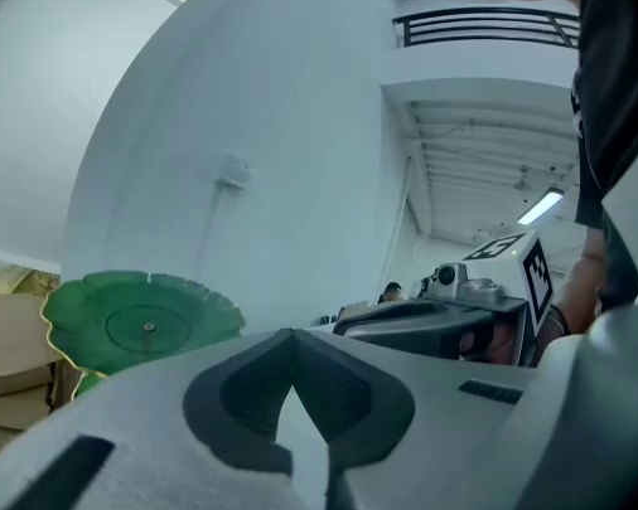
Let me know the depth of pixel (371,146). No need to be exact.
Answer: 1173 millimetres.
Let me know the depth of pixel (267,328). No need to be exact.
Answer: 813 millimetres.
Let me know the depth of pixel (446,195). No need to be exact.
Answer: 3114 millimetres.
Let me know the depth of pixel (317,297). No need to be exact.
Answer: 1088 millimetres.
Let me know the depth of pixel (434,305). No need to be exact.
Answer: 153 millimetres.
